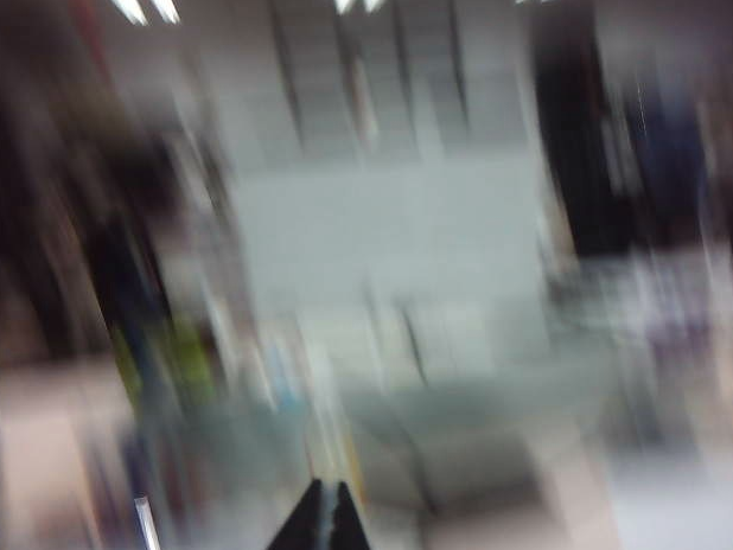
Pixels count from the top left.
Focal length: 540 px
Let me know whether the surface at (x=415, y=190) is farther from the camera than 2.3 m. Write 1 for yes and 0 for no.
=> 0
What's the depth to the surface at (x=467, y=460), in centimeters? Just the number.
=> 87.5
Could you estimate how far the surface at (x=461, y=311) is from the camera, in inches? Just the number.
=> 38.6
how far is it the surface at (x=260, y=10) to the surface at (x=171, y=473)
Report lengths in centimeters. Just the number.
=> 89.4
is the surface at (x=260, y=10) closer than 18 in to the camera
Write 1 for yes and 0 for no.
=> 0
